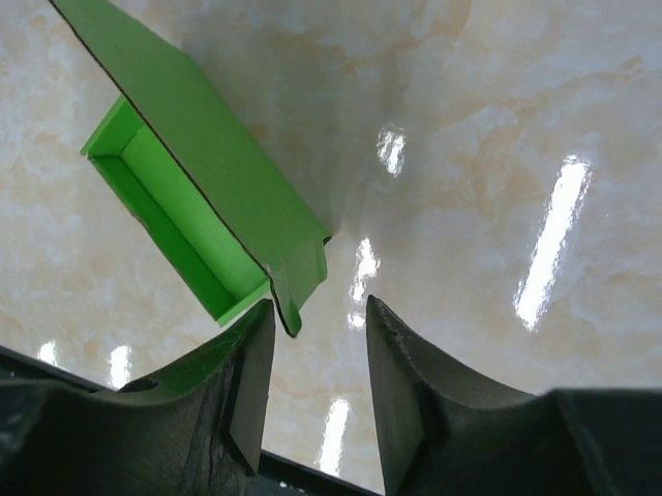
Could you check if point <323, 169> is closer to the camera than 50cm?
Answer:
yes
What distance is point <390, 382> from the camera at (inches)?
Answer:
3.7in
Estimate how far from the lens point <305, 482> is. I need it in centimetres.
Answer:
27.8cm
